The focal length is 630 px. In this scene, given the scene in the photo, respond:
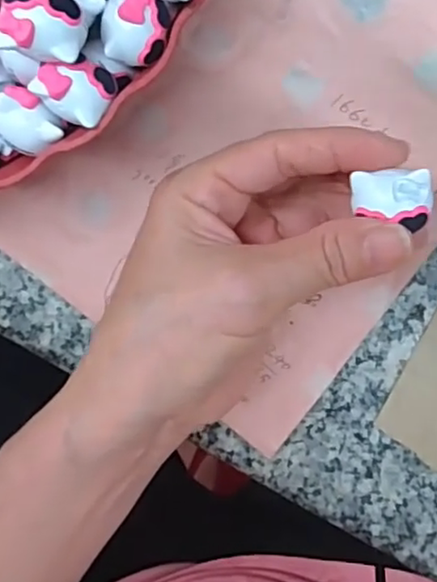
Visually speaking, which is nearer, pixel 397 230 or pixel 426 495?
pixel 397 230

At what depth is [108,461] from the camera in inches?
8.43

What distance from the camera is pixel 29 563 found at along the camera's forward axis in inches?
9.78

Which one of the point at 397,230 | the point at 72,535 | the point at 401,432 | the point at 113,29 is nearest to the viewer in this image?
the point at 397,230

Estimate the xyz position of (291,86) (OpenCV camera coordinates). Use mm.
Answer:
(31, -86, 256)

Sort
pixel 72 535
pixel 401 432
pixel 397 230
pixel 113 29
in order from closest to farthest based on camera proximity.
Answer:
pixel 397 230
pixel 113 29
pixel 72 535
pixel 401 432

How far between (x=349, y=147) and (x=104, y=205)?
0.378ft

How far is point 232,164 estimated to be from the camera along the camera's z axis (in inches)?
8.20

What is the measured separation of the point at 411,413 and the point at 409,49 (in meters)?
0.15

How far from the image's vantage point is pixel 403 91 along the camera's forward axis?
0.824 feet

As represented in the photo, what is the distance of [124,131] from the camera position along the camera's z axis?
26.5cm

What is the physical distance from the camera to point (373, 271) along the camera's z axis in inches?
7.77

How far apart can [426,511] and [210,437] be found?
9.6cm

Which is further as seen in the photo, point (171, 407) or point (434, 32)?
point (434, 32)

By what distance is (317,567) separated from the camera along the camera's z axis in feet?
1.38

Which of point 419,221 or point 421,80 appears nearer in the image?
point 419,221

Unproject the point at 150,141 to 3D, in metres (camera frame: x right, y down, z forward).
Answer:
(-0.029, -0.063, 0.265)

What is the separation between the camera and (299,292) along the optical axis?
19.5 centimetres

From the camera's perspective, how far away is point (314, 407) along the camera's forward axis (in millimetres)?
270

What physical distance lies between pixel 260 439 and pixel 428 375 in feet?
0.25

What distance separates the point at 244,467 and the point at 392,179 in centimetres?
14.4

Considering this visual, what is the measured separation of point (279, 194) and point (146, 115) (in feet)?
0.23

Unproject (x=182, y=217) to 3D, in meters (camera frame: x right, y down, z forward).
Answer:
(-0.012, -0.025, 0.210)
